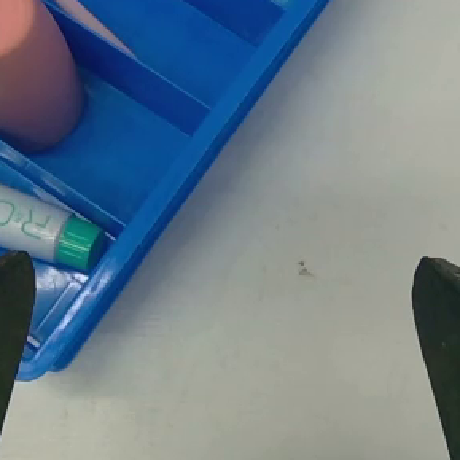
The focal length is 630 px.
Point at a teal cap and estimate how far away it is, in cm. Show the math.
Position in the image: (83, 241)
Edge pixels: (69, 266), (90, 223)
Span in the image = sqrt((90 - 69)^2 + (266 - 223)^2) = 48 px
True span ≈ 2.7 cm
Distance = focal length * true span / span in the image = 630 * 2.7 / 48 = 35.4 cm
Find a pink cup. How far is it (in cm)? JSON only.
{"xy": [5, 64], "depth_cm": 31.0}
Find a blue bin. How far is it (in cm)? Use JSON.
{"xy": [210, 40], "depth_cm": 43.3}
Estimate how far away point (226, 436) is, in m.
0.367
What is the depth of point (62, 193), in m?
0.358
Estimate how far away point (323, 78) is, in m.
0.439
